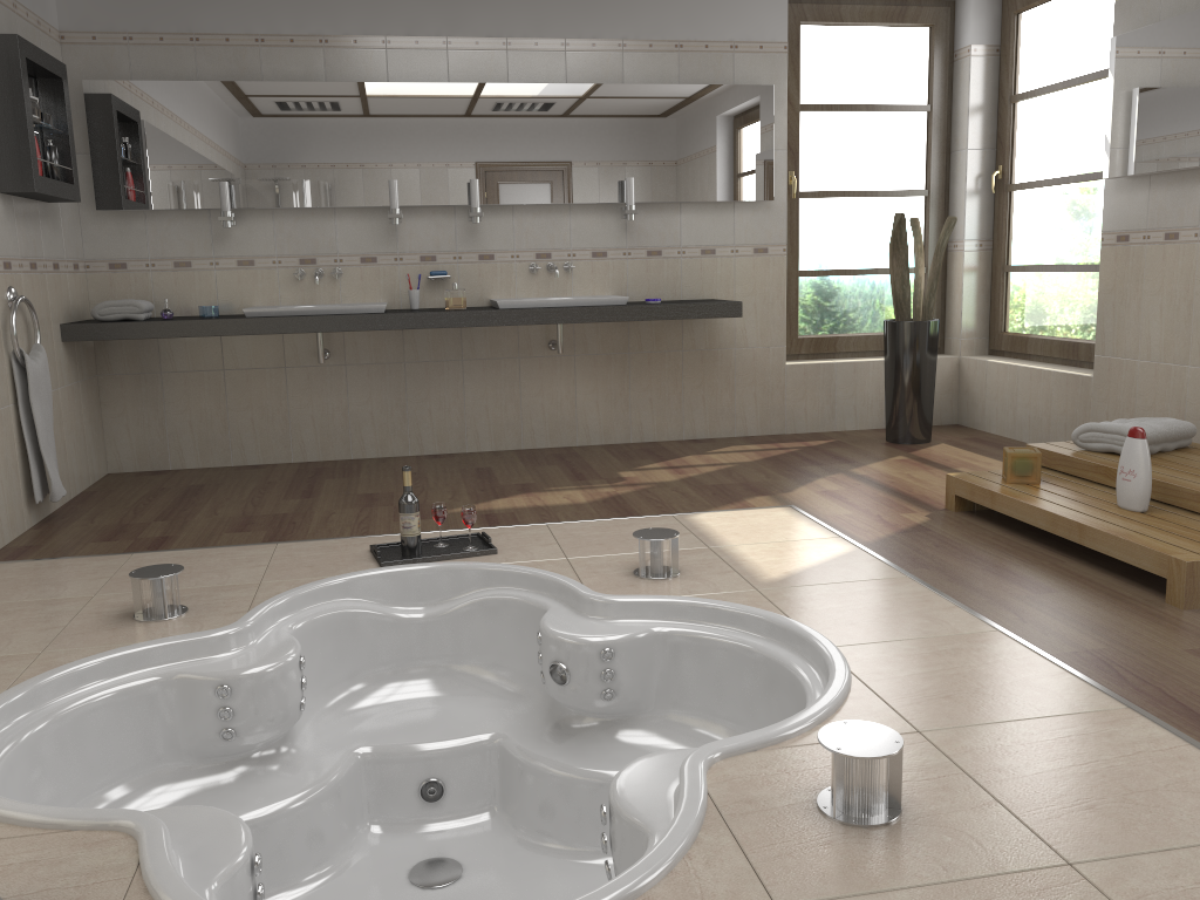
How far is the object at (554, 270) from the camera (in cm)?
544.2
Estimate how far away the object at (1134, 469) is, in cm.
340.2
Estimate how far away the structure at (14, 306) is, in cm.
412.7
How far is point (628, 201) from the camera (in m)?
5.377
